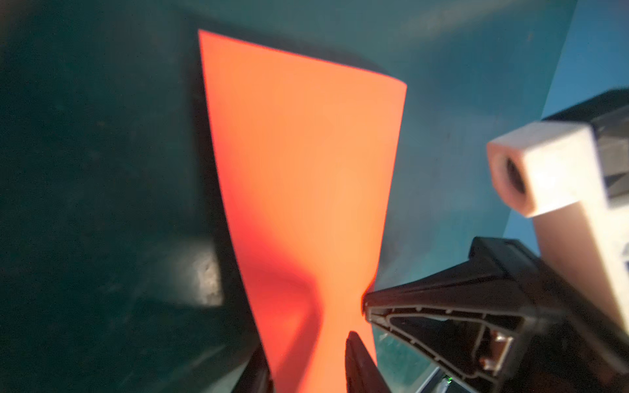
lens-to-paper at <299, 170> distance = 0.081 meters
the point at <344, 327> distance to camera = 0.127 meters
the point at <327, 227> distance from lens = 0.099 meters
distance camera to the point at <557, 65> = 0.430 meters
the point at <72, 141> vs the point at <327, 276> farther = The point at <327, 276>
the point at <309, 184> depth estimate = 0.085 meters
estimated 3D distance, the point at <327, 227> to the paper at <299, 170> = 0.030 meters
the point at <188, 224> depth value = 0.067 meters
